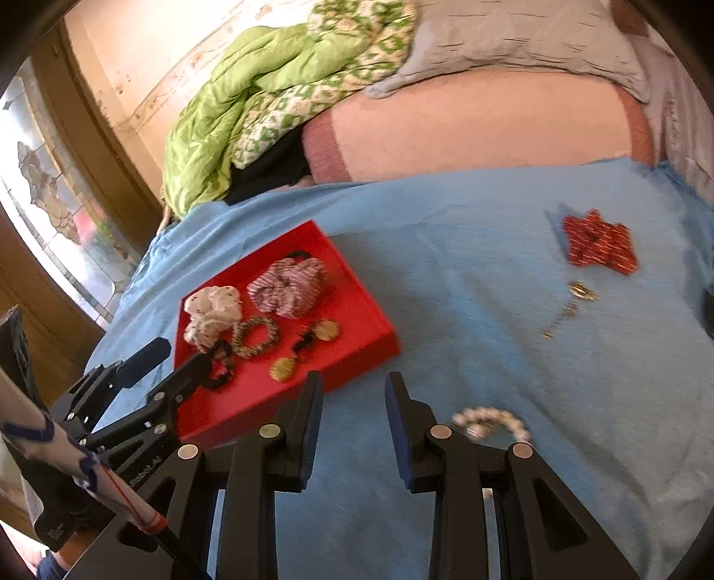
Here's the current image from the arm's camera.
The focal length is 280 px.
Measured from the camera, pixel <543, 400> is 159 mm away.
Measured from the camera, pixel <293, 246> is 386 mm away.
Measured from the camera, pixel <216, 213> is 591 mm away.
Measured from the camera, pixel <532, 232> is 264 mm away.
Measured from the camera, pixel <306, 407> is 90 mm away.
